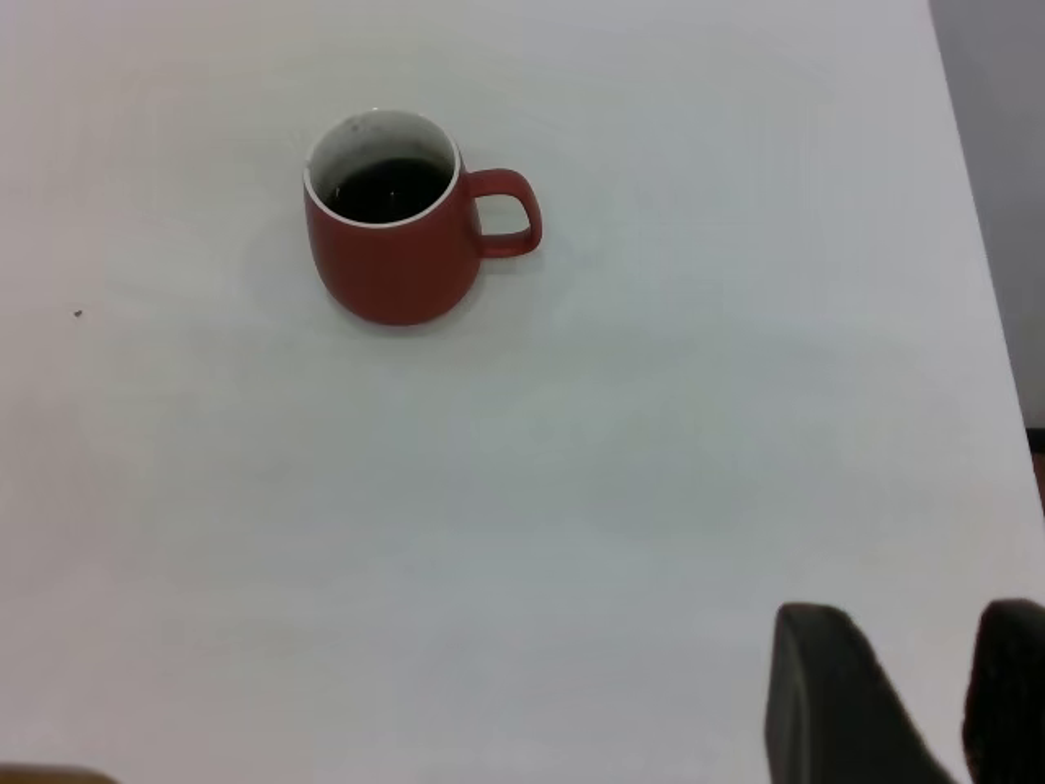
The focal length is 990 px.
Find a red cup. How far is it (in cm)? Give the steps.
Location: (399, 229)
Endpoints: (344, 121), (467, 291)
Size in pixels = √((467 − 344)² + (291 − 121)²) = 210 px
Actual size ≈ 11.2 cm
Depth = focal length × actual size ÷ size in pixels = 990 × 11.2 ÷ 210 = 52.8 cm
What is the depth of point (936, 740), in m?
0.46
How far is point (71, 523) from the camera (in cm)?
50.7
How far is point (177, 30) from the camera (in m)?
0.68
